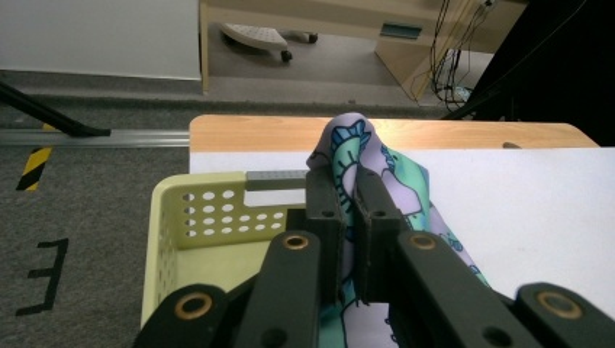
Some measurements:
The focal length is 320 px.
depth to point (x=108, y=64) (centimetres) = 121
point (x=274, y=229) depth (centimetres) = 30
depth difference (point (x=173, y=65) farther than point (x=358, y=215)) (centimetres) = 121
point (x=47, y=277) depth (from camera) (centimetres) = 80
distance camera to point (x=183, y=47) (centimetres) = 125
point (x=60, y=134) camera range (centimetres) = 111
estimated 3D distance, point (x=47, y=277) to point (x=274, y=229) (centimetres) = 84
